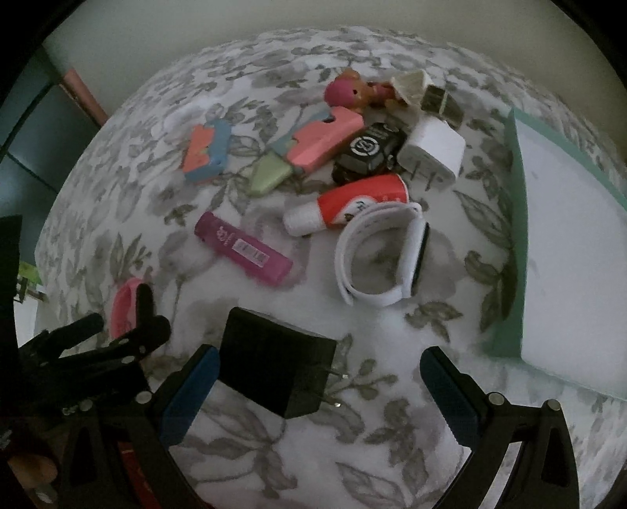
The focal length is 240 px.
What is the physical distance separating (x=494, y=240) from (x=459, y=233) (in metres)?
0.029

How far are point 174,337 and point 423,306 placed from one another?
0.545 ft

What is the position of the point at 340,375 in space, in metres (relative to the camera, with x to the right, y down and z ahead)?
(0.013, 0.055, 0.124)

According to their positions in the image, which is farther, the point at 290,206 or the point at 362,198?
the point at 290,206

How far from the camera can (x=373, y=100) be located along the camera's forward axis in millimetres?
161

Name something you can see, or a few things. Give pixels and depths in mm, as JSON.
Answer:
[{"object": "black toy car", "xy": [370, 153], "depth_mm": 134}, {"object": "green-rimmed white tray", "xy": [517, 219], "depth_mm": 118}, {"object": "white charger", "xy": [433, 150], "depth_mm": 126}, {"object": "red-and-white tube", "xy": [348, 209], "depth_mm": 133}, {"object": "white wristband", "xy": [382, 257], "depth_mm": 141}, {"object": "magenta stick", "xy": [243, 247], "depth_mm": 145}]

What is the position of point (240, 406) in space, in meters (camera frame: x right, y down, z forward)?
(-0.047, 0.080, 0.126)

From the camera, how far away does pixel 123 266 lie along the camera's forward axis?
17.5cm

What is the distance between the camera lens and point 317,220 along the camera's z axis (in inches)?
5.40

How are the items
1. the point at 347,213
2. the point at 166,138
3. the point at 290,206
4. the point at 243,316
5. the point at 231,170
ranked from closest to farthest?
the point at 243,316, the point at 347,213, the point at 290,206, the point at 231,170, the point at 166,138

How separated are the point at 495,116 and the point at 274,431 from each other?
13.55 inches

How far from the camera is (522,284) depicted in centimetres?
9.5

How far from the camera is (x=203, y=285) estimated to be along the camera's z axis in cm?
15.4

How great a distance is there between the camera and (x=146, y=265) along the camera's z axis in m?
0.169

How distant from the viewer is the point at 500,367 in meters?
0.109

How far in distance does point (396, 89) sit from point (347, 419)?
0.230 m

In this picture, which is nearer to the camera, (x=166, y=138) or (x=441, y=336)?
(x=441, y=336)

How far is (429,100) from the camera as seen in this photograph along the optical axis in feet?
0.379
